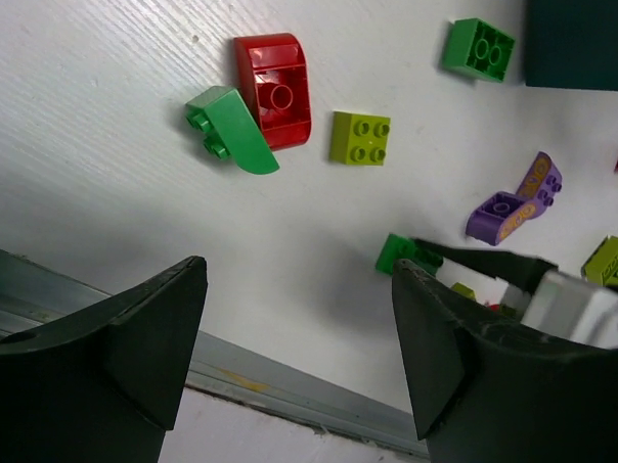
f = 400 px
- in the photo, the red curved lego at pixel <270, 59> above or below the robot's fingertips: Above.
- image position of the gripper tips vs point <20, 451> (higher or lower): Higher.
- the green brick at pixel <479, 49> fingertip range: 23.0 centimeters.
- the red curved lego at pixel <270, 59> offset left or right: Left by 1.7 centimeters.
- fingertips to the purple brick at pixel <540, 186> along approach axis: 18.6 centimeters.
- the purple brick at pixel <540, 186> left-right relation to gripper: Right.
